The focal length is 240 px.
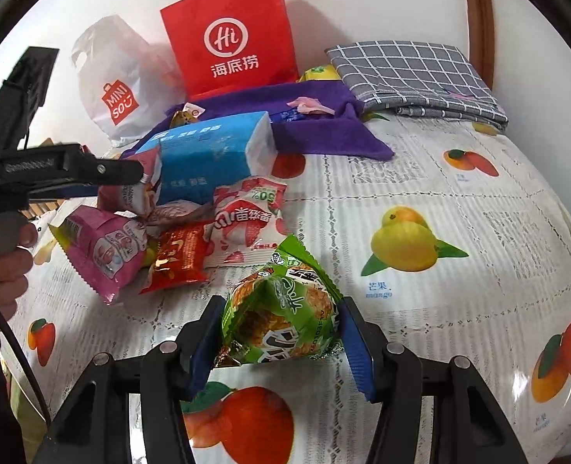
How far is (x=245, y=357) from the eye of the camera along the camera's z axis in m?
0.096

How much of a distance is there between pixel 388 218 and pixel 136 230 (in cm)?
20.1

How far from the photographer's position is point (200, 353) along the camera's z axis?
2.86 inches

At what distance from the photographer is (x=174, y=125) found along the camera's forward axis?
0.281m

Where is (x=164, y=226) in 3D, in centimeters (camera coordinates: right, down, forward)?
(-10.2, -0.5, 18.4)

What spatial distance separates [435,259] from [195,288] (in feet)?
0.569

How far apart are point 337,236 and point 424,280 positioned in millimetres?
72

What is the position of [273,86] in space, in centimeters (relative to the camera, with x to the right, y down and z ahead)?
(-2.2, -27.2, 38.6)

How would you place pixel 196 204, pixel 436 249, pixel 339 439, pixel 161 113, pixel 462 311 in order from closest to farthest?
pixel 339 439
pixel 462 311
pixel 436 249
pixel 196 204
pixel 161 113

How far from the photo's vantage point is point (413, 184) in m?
0.202

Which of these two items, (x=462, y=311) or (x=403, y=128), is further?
(x=403, y=128)

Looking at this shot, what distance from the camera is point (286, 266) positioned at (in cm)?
11.7

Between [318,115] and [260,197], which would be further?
[318,115]

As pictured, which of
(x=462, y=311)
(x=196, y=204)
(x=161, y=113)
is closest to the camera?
(x=462, y=311)

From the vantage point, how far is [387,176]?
21.6cm

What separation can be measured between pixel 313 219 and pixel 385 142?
0.155 meters

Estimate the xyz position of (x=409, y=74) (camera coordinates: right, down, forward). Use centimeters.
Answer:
(23.7, -30.1, 33.8)

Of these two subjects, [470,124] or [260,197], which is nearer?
[260,197]

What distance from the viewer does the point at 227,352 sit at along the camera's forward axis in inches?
3.70

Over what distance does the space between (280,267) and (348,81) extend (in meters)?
0.355

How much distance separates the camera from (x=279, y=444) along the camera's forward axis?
0.287 feet

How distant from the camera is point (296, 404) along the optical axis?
4.03 inches

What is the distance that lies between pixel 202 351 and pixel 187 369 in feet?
0.036
